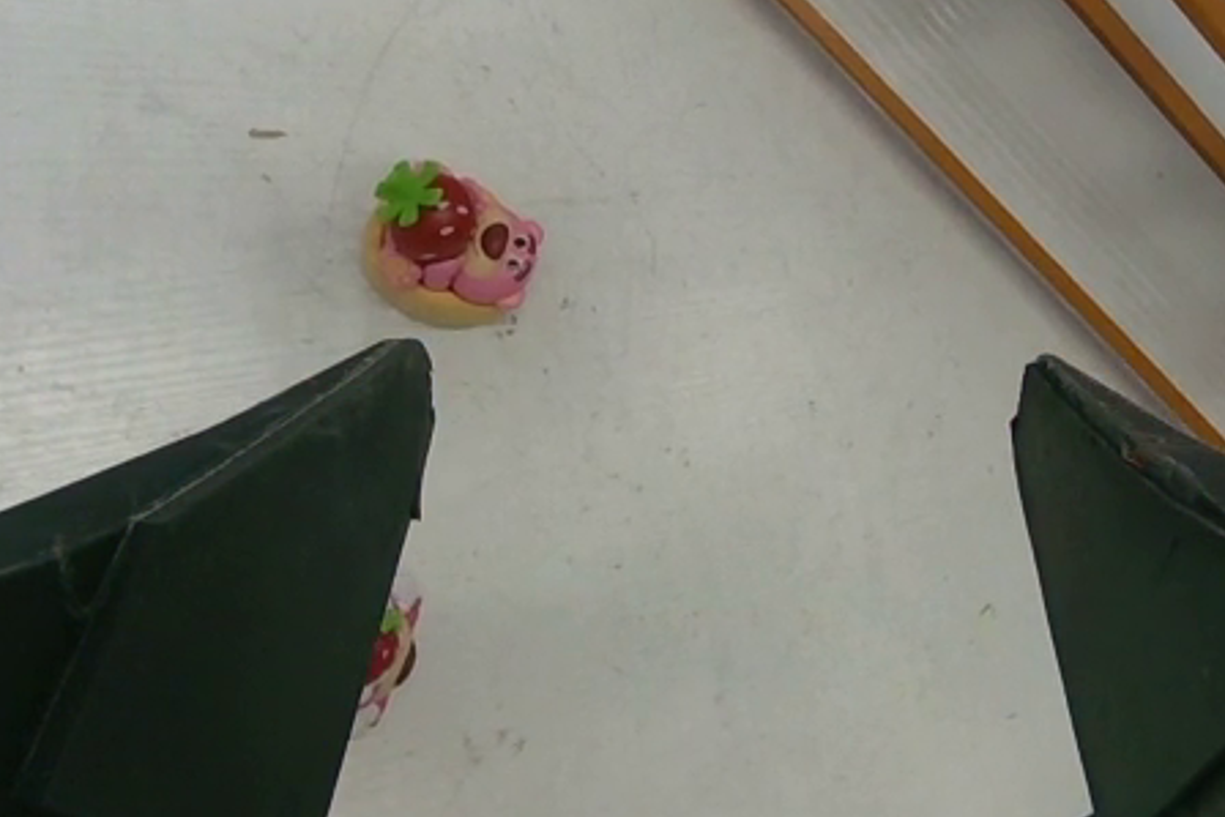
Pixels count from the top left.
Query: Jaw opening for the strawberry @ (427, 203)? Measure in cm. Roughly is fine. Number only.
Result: 3
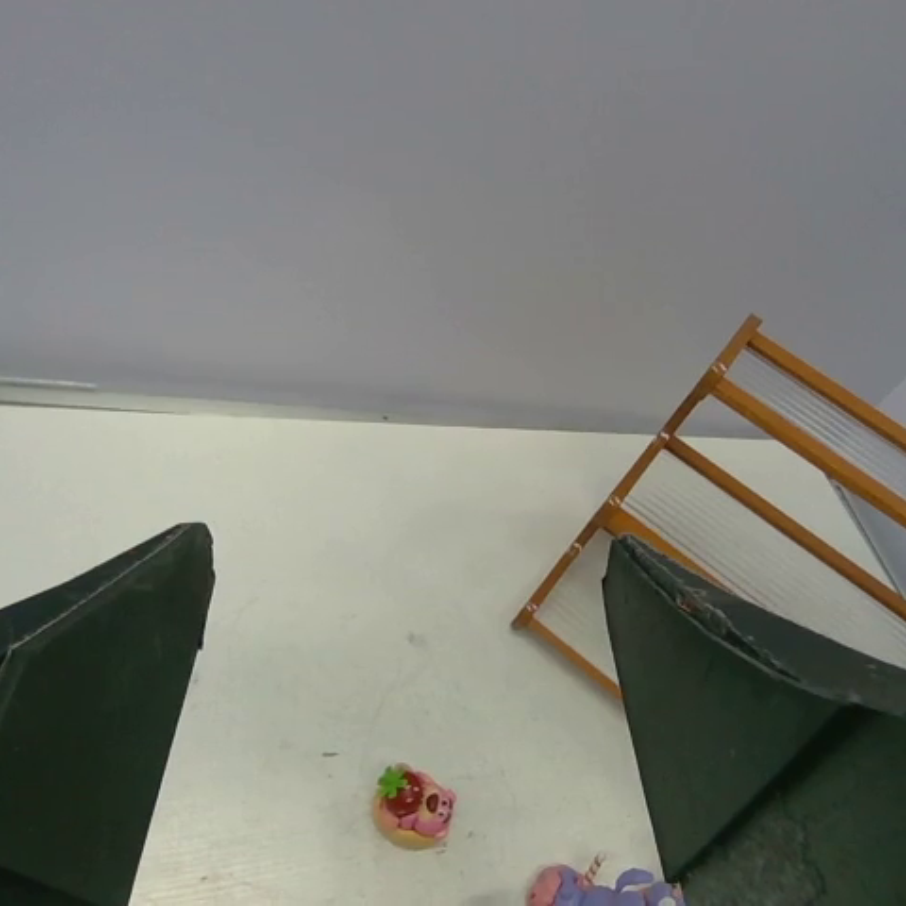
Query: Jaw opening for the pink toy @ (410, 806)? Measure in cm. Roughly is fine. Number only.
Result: 6
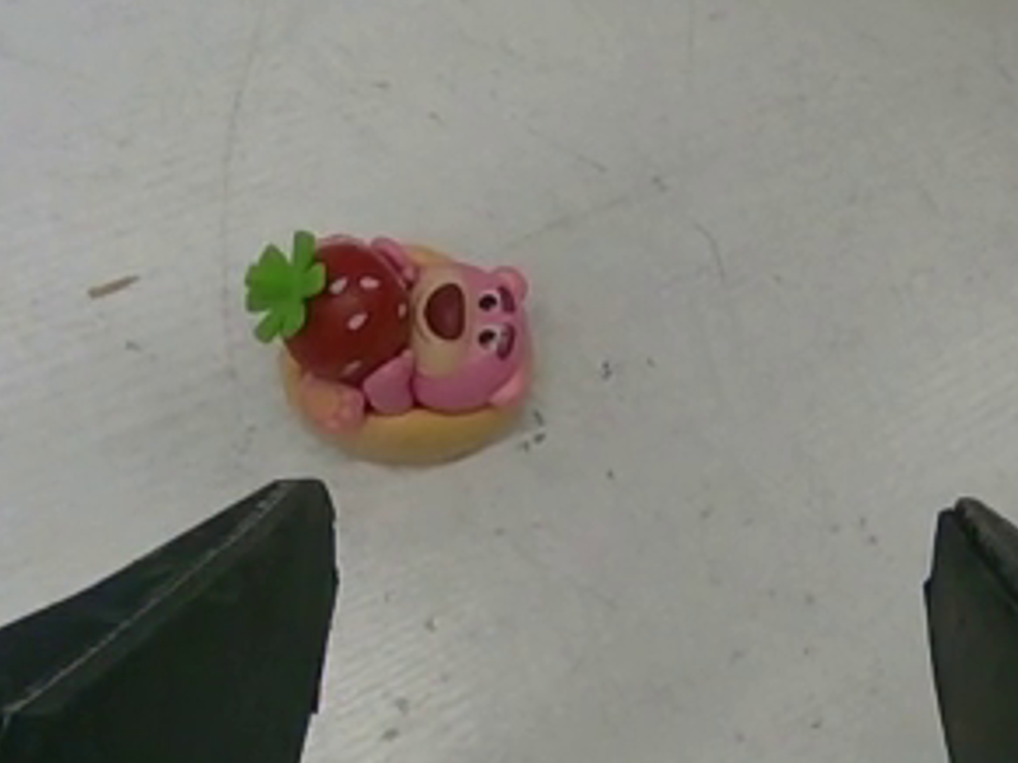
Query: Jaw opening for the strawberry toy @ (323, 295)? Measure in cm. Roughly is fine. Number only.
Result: 4
